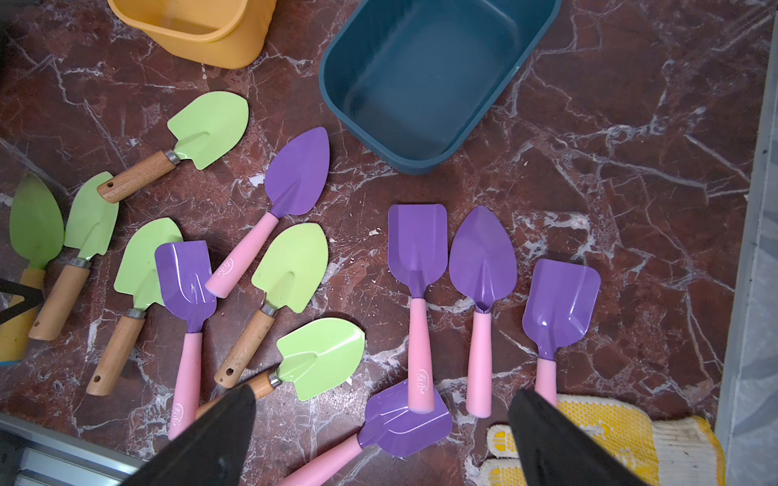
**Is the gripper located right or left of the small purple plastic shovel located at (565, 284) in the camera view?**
left

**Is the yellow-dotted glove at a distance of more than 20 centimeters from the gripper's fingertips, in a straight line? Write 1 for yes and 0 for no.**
1

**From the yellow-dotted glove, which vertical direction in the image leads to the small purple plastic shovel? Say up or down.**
up

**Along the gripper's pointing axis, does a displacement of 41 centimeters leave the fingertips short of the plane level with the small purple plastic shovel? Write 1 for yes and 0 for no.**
0

